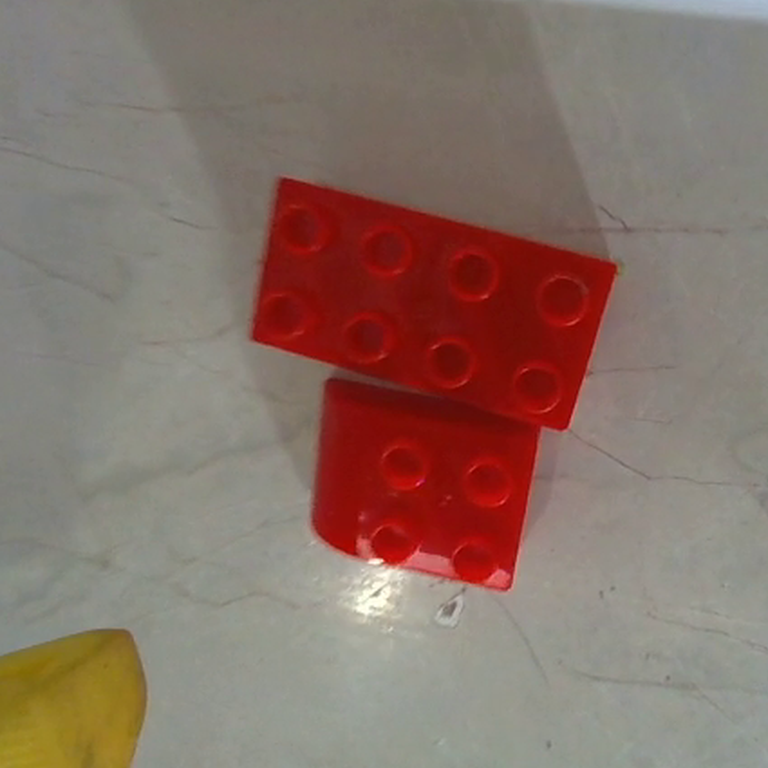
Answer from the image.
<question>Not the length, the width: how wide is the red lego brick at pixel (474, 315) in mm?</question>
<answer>roughly 30 mm</answer>
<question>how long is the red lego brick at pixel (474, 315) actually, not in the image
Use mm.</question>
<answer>roughly 62 mm</answer>
